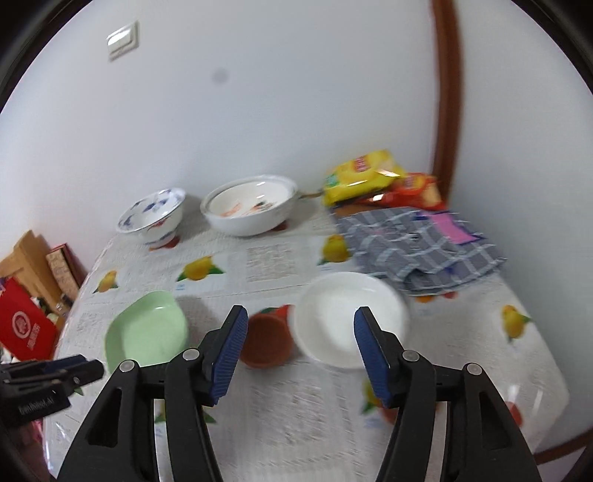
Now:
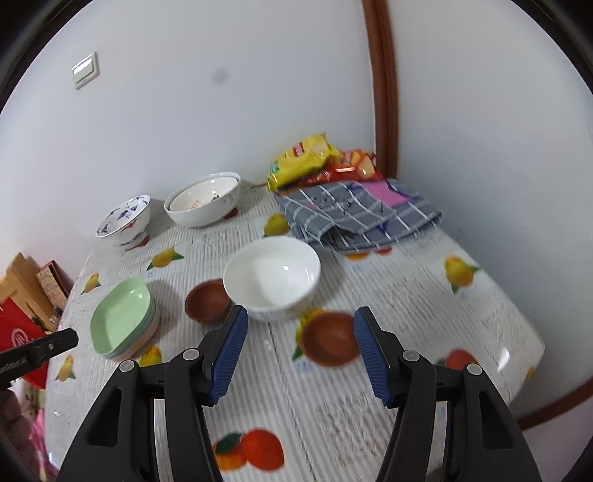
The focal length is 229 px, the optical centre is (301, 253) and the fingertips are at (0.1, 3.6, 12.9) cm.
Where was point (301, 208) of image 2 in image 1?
[372, 239]
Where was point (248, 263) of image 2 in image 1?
[314, 298]
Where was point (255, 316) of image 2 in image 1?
[320, 365]
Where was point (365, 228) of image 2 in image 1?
[437, 269]
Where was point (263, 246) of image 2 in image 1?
[335, 281]
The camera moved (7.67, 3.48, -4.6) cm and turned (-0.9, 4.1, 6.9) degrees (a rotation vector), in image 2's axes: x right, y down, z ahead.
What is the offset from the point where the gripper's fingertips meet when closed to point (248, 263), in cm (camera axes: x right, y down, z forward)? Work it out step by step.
Same point in image 1: (314, 298)
Lens distortion: small
With the camera's turn undone = (314, 298) rotated by (0.9, -4.1, -6.9) degrees = (303, 293)
Shift in x = 303 - 248 = 55 px
Pixels from centre = 303 - 301 = 2 px
Depth = (focal length * move right - pixels from centre * move ahead) / shift = (229 * 7.67 - 2 * (-4.6)) / 55 = (1756.43 - (-9.2)) / 55 = 1765.63 / 55 = 32.1 cm
Right of the camera = (x - centre x) * depth / focal length = (248 - 301) * 32.1 / 229 = -7.4 cm
Down from the camera = (y - centre y) * depth / focal length = (263 - 253) * 32.1 / 229 = 1.4 cm
From the fingertips = (right, down, depth) - fingertips = (-7.4, 1.4, 32.1) - (0.1, 3.6, 12.9) = (-7.5, -2.2, 19.2) cm
Between the fingers? no
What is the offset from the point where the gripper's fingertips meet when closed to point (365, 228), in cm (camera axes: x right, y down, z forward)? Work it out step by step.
Same point in image 1: (437, 269)
Lens distortion: too large to triangulate
Estimated depth: about 36.0 cm
Right of the camera: about 10.4 cm
Down from the camera: about -4.0 cm
From the fingertips = (right, down, depth) - fingertips = (10.4, -4.0, 36.0) - (0.1, 3.6, 12.9) = (10.3, -7.6, 23.1) cm
Between the fingers? no
